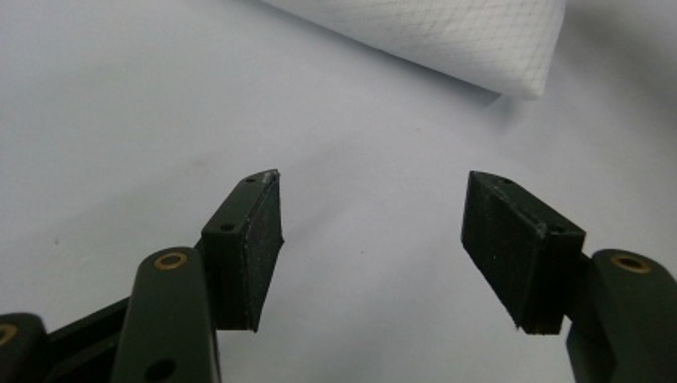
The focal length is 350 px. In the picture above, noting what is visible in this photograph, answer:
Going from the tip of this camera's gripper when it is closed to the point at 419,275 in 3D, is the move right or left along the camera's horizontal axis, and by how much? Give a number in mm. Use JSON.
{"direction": "right", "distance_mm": 27}

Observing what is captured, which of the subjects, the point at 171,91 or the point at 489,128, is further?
the point at 489,128

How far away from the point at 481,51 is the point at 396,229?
0.340 ft

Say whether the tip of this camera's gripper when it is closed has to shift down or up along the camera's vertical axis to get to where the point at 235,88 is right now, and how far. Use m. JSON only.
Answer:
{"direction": "up", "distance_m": 0.052}

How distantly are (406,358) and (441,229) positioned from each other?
6.2 centimetres

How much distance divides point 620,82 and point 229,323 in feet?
1.038

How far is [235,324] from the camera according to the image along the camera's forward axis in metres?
0.076

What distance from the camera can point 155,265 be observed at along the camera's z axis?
6.8cm

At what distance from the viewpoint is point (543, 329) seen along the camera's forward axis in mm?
77

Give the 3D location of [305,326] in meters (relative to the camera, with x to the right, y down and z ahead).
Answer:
(-0.013, 0.054, 0.138)

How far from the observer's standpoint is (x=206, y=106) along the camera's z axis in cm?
16.0

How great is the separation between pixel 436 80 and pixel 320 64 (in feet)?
0.231

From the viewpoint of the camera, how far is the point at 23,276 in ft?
0.391

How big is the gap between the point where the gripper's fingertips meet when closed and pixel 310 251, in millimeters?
50

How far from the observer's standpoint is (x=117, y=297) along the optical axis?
124 mm

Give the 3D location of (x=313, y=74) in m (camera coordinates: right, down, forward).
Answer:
(-0.013, -0.062, 0.182)

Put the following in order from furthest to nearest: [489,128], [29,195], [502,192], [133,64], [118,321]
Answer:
1. [489,128]
2. [133,64]
3. [29,195]
4. [502,192]
5. [118,321]

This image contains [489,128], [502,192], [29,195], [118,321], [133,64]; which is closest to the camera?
[118,321]

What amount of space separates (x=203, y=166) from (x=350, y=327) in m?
0.092

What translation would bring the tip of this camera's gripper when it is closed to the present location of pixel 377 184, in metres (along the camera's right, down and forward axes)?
(0.009, -0.006, 0.058)

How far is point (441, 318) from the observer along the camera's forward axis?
155mm

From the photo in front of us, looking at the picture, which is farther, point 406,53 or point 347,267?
point 406,53

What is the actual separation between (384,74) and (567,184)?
128 mm

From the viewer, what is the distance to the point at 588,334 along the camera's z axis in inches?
2.60

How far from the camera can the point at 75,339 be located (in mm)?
60

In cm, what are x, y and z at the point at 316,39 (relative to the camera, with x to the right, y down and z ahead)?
(-1.2, -8.5, 19.2)

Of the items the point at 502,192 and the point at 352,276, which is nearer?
the point at 502,192
